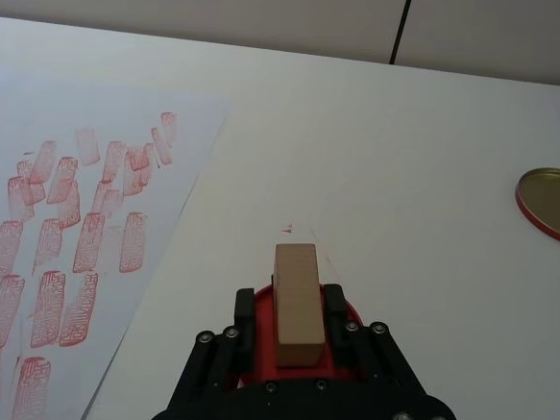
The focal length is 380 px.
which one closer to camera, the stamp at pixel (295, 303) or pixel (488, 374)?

The stamp at pixel (295, 303)

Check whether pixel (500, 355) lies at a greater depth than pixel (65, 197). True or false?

False

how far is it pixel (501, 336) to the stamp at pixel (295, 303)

~12.2 cm

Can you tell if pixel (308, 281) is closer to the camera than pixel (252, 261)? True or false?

True

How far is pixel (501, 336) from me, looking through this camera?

~20.2 cm

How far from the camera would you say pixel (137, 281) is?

~21.0 cm

